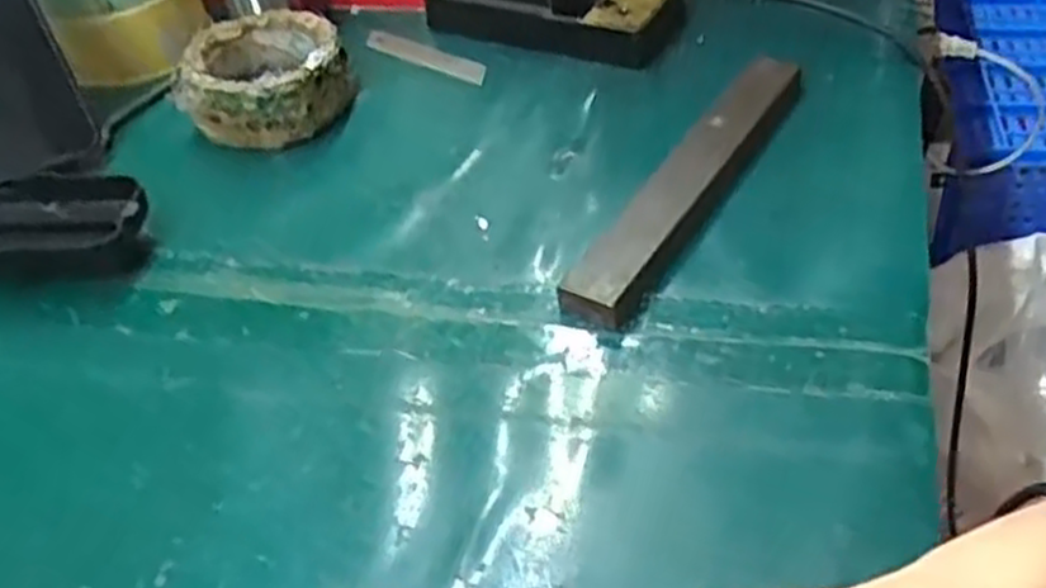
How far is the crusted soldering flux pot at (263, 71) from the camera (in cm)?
55.6
